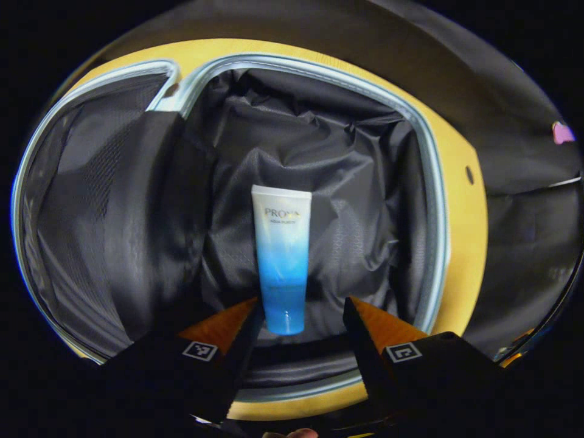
### what depth is the spot at pixel x=343, y=301 at
Tell me briefly.
Estimated at 162 millimeters.

### How far into the scene is the spot at pixel x=260, y=294, counting from the camera? Tell me briefly.
Its depth is about 141 millimeters.

### Which one's further back, the spot at pixel x=322, y=190 or the spot at pixel x=203, y=227? Tell me briefly.
My answer is the spot at pixel x=322, y=190.

### Checking: how far is the spot at pixel x=325, y=330 from my camera right now? Tell me briefly.
154 millimeters.

### Say the depth of the spot at pixel x=213, y=150. Tell me briefly.
Looks like 130 millimeters.

### So how far away from us is the spot at pixel x=393, y=198 in this picture? Tell me briefly.
Looks like 172 millimeters.

